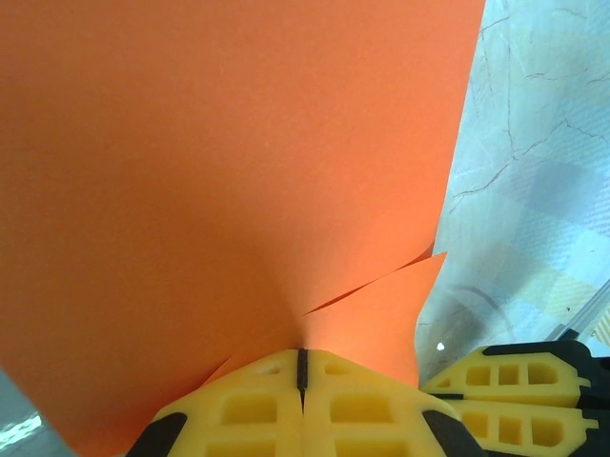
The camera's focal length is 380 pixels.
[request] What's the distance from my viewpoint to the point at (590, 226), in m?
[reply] approx. 0.247 m
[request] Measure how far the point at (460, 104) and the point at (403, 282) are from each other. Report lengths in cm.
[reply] approx. 5.0 cm
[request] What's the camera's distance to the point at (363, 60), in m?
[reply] approx. 0.064 m
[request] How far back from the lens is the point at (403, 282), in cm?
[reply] approx. 10.9 cm
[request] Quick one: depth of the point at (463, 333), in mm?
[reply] approx. 173 mm
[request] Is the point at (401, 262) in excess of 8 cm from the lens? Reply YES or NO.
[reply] YES
